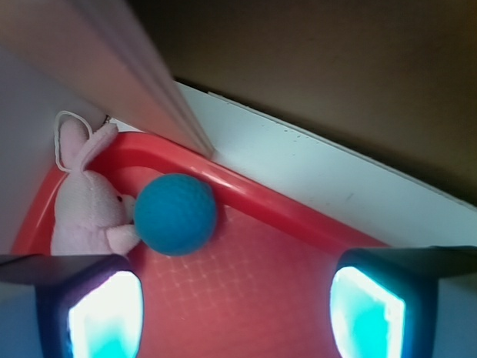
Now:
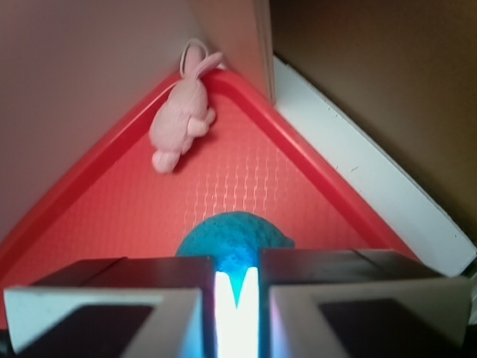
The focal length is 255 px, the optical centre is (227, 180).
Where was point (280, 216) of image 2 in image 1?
[286, 304]
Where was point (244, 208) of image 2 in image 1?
[232, 315]
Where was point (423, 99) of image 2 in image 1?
[439, 88]
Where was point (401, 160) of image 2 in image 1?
[402, 163]
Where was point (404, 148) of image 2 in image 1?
[404, 150]
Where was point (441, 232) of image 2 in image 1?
[476, 228]
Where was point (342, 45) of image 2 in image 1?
[285, 45]
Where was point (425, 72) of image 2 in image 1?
[445, 49]
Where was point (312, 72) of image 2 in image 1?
[247, 93]
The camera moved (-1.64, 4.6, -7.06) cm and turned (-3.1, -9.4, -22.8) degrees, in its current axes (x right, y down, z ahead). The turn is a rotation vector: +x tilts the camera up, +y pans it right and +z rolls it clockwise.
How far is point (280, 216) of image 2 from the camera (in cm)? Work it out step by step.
In image 1: (286, 304)
Lens distortion: small
With the camera's turn undone = (286, 304) rotated by (3.1, 9.4, 22.8) degrees = (277, 313)
Shift in y = 313 - 216 = 97 px
Pixels from centre = 313 - 180 = 133 px
Depth = (focal length * move down - pixels from centre * move ahead) / shift = (255 * 4.6 - 133 * (-7.06)) / 97 = (1173 - (-938.98)) / 97 = 2111.98 / 97 = 21.8 cm
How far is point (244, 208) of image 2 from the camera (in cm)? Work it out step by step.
In image 1: (232, 315)
Lens distortion: small
With the camera's turn undone = (232, 315) rotated by (3.1, 9.4, 22.8) degrees = (223, 298)
Shift in y = 298 - 208 = 90 px
Pixels from centre = 298 - 180 = 118 px
Depth = (focal length * move down - pixels from centre * move ahead) / shift = (255 * 4.6 - 118 * (-7.06)) / 90 = (1173 - (-833.08)) / 90 = 2006.08 / 90 = 22.3 cm
